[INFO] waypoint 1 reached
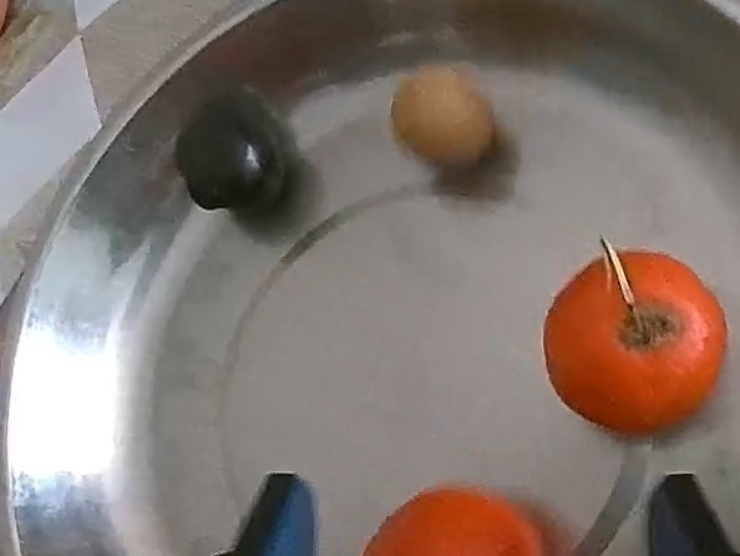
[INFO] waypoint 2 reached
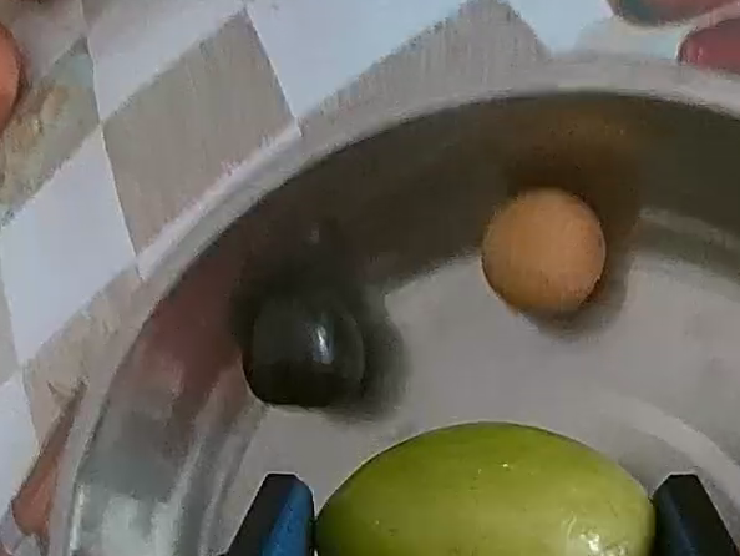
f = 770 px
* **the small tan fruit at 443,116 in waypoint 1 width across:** 2.4 cm
